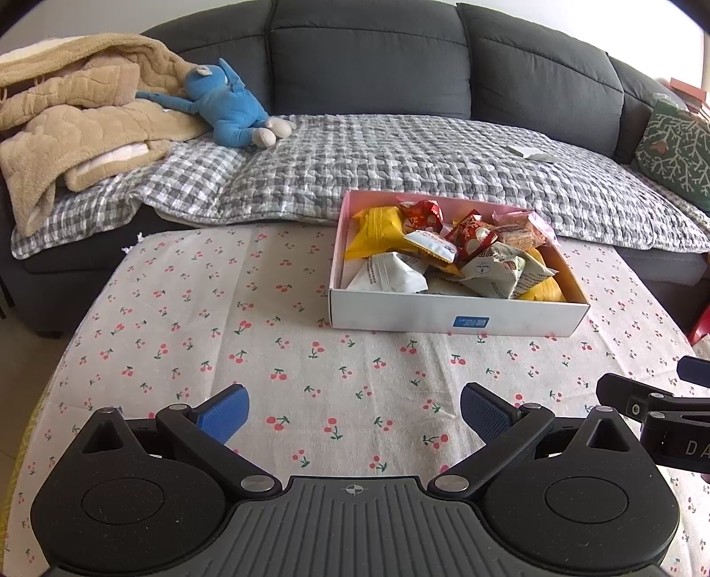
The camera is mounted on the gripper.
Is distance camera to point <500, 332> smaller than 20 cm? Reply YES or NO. NO
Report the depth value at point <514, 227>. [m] I'd estimate 0.316 m.
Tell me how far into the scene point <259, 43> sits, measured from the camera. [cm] Point <259, 43> sits about 67.9 cm away.
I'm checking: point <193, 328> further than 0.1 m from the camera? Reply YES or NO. YES
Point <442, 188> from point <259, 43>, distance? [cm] About 73.1 cm apart.
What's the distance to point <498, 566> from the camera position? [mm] The depth is 37 mm.
